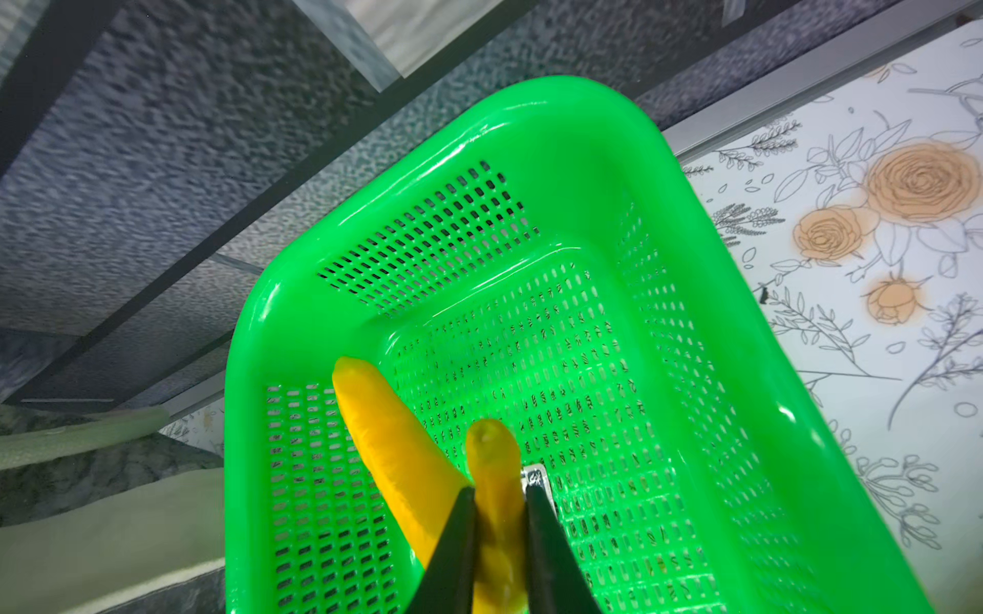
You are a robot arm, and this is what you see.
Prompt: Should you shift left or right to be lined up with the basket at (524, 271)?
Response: right

